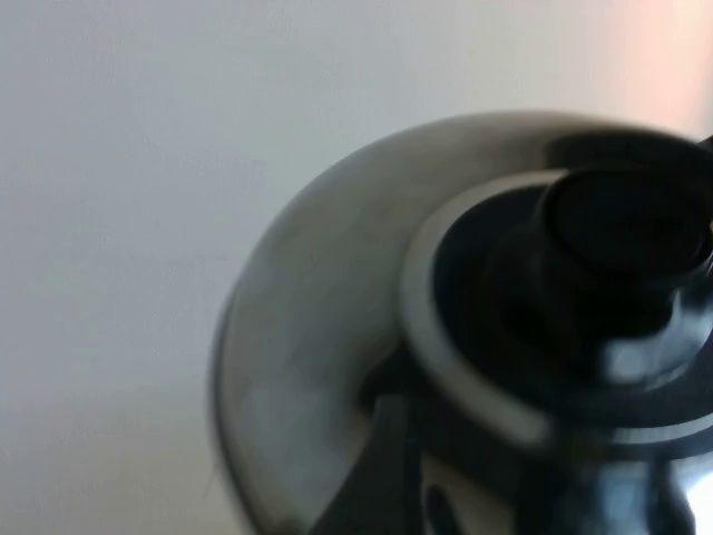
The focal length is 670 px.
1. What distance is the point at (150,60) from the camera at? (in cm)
Roughly 31.7 centimetres.
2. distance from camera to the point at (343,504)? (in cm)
Roughly 7.7 centimetres.
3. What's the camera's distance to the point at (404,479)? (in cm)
Close to 8.2 centimetres.
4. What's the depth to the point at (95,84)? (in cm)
Depth: 30.8 centimetres.
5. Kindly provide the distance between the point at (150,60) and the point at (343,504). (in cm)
Close to 28.8 centimetres.
